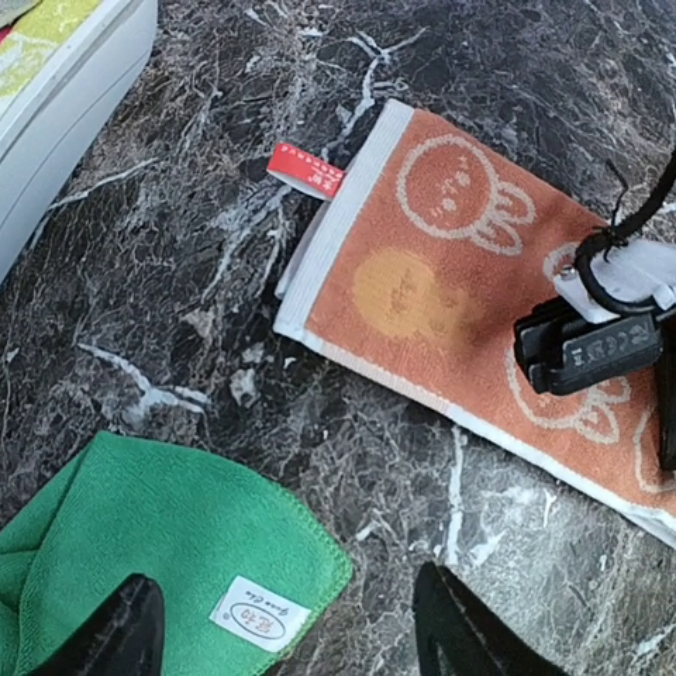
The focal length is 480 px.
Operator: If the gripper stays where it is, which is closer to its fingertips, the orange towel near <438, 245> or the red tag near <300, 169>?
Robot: orange towel
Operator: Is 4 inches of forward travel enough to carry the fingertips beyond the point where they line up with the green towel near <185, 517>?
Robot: Yes.
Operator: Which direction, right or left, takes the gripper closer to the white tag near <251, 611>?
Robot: left
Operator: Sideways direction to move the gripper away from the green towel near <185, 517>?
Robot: right
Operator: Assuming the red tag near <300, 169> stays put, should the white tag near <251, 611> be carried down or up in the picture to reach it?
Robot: up
